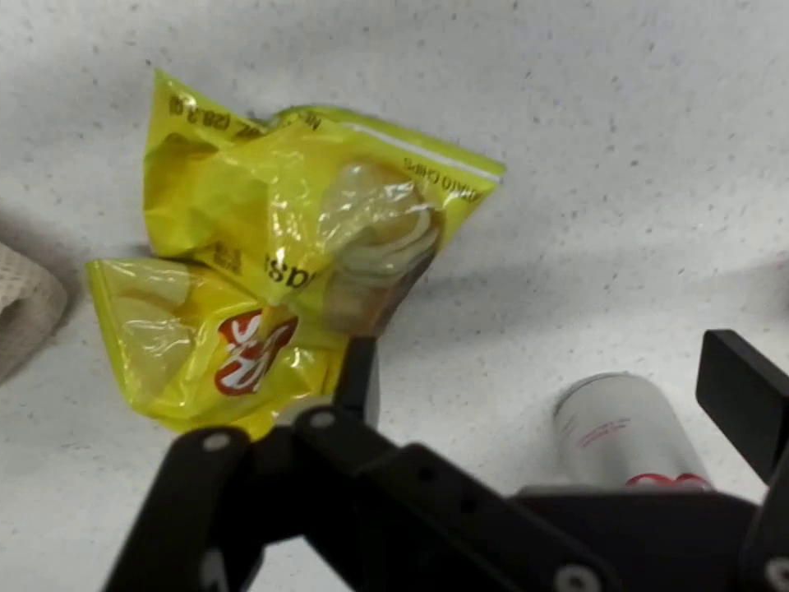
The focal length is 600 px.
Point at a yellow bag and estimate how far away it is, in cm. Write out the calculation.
Pixel: (313, 200)
Opposite edges: (145, 156), (438, 252)
Size in pixels = sqrt((438 - 145)^2 + (252 - 156)^2) = 308 px
Physical size ≈ 11.0 cm
Distance from the camera = focal length * physical size / size in pixels = 600 * 11.0 / 308 = 21.4 cm
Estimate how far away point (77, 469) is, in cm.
31.6
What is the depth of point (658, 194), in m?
0.235
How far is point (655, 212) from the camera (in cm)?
23.9
